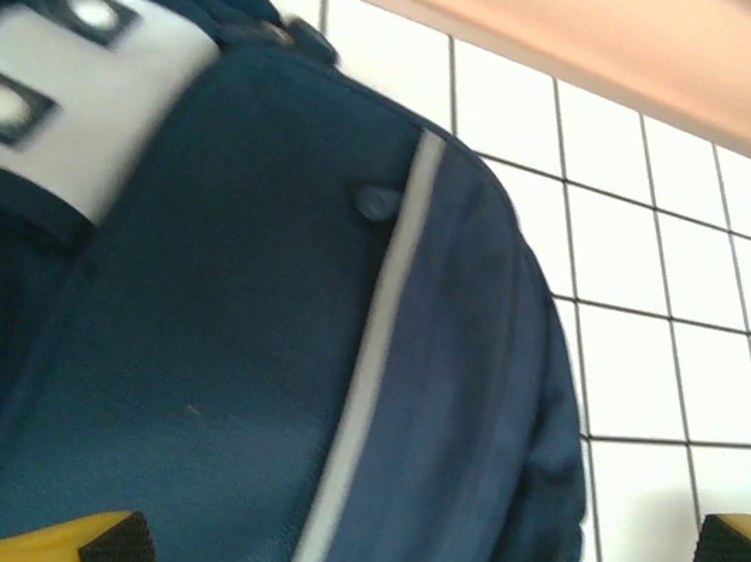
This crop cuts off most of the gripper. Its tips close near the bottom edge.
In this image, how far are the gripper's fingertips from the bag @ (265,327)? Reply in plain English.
Something like 12.4 cm.
